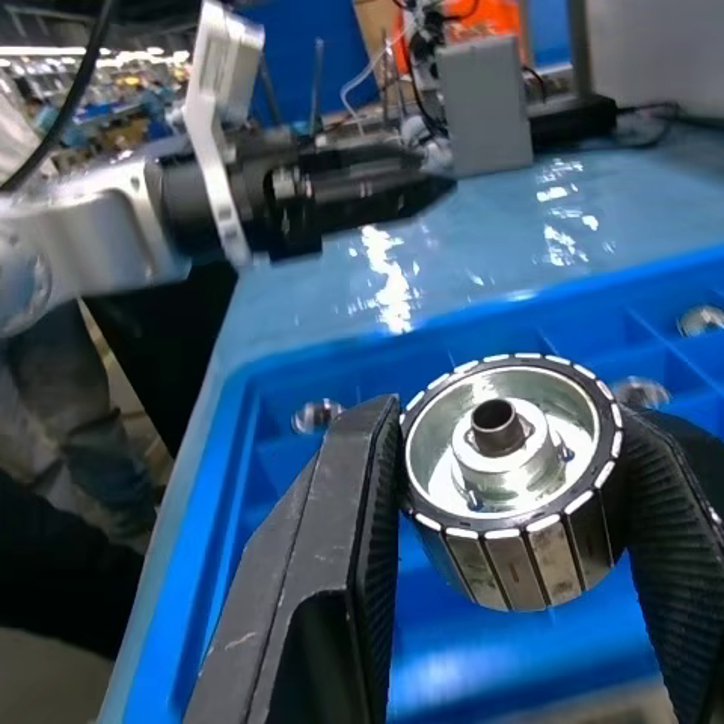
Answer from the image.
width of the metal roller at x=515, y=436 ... 0.029 meters
